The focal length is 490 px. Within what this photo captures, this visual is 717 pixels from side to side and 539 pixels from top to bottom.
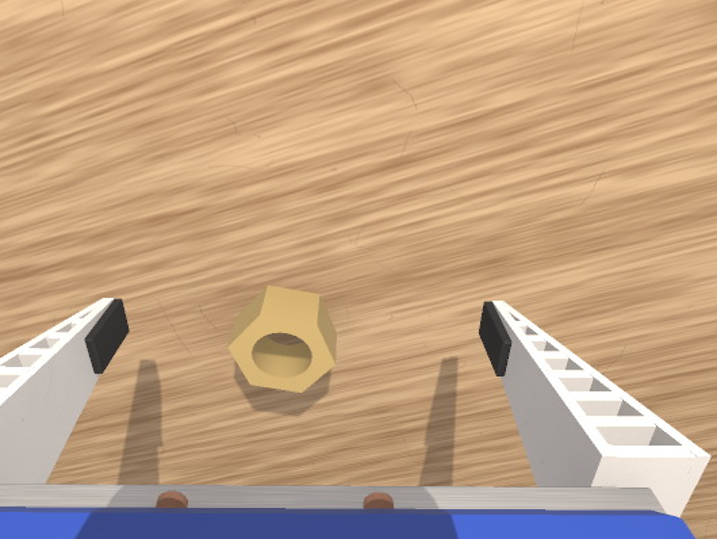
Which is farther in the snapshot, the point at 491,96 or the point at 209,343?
the point at 209,343

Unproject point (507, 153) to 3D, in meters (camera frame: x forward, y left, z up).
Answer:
(0.146, -0.044, 0.034)

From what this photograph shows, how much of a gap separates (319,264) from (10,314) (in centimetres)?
11.8

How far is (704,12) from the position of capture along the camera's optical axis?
12.7cm

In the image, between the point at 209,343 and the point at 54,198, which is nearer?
the point at 54,198

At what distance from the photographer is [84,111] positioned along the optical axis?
138 millimetres

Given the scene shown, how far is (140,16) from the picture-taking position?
0.125 m

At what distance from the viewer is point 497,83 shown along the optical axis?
0.444 feet

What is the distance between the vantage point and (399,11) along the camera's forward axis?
0.411 ft

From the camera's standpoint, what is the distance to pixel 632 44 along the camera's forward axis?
0.131 metres

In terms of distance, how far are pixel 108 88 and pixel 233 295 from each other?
0.076m

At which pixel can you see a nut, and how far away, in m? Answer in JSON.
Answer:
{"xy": [282, 358], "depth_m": 0.180}

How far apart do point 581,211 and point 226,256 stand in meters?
0.116

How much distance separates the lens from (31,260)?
0.540ft

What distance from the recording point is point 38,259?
6.47 inches

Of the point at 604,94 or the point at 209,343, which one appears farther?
the point at 209,343

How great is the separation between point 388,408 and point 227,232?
100 millimetres

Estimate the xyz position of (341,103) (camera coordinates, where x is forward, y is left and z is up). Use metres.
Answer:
(0.138, 0.005, 0.047)
